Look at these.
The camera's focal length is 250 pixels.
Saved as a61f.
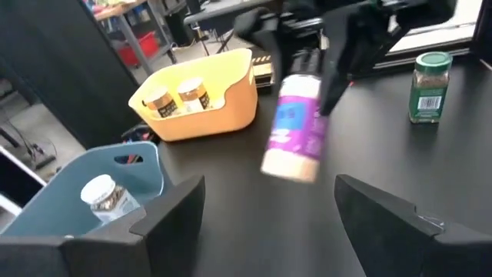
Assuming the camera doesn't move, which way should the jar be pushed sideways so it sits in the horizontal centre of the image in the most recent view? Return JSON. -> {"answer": "left"}
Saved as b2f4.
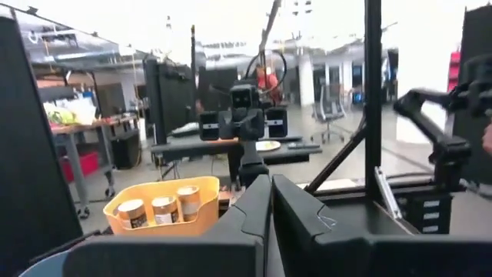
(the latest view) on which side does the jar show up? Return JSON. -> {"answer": "left"}
